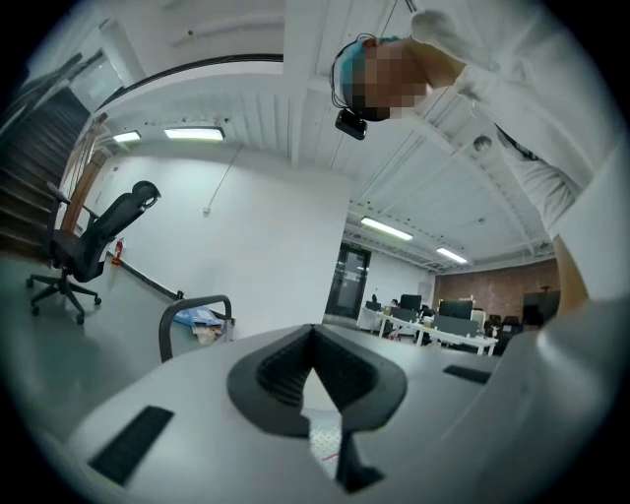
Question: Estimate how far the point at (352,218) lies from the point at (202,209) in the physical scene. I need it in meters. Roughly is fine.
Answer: 2.95 meters.

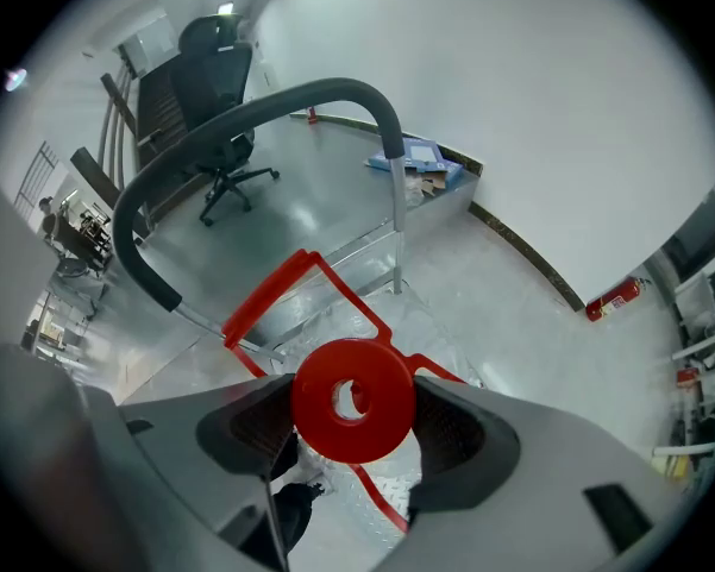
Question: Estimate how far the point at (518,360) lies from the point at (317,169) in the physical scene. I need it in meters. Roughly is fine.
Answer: 1.70 meters.

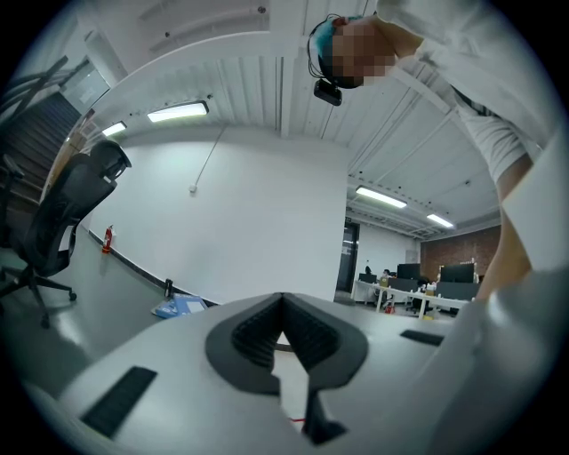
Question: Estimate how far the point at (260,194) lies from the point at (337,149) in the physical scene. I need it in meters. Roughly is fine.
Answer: 1.30 meters.

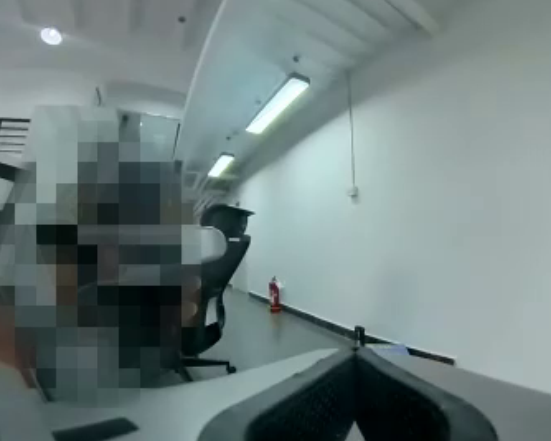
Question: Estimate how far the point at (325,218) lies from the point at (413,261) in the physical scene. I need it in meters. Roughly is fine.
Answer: 1.06 meters.

